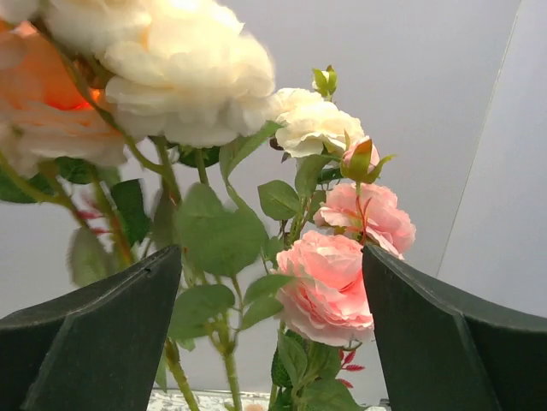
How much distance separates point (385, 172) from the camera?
54.6 cm

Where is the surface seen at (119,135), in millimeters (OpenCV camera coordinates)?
(-64, -30, 138)

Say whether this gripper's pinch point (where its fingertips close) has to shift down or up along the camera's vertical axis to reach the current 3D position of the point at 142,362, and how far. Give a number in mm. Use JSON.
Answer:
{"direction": "down", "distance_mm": 30}

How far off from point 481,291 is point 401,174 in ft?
0.69

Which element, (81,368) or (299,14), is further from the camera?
(299,14)

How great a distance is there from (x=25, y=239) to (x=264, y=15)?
1.662 ft

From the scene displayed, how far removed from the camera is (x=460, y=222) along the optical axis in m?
0.56

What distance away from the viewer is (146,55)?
0.12 meters

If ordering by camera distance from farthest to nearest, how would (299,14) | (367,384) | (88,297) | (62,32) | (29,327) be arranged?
1. (367,384)
2. (299,14)
3. (62,32)
4. (88,297)
5. (29,327)

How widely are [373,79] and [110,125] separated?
1.518 ft

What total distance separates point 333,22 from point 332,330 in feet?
1.47

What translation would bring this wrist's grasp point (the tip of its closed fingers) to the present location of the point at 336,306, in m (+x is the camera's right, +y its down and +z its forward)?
(0.037, 0.036, 0.042)

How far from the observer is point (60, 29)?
116 mm

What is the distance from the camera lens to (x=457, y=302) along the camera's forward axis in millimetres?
83

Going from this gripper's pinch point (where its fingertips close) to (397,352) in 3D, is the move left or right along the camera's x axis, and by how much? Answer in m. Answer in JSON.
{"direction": "right", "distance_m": 0.041}

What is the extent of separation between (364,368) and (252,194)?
15.67 inches

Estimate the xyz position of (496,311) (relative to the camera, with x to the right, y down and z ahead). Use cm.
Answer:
(5.1, 2.3, 7.6)

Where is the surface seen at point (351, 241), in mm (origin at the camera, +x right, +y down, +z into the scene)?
(51, 21, 219)

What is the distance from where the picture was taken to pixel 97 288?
9.4 cm

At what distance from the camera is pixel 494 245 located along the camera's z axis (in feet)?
1.57

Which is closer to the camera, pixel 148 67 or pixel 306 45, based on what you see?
pixel 148 67

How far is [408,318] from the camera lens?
0.10 metres

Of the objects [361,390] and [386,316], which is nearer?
[386,316]

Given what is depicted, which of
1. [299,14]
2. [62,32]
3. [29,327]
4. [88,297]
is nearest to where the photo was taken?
[29,327]

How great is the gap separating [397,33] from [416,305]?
1.674ft

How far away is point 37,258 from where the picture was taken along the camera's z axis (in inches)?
21.34

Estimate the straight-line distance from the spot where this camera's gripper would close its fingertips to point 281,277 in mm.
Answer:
52
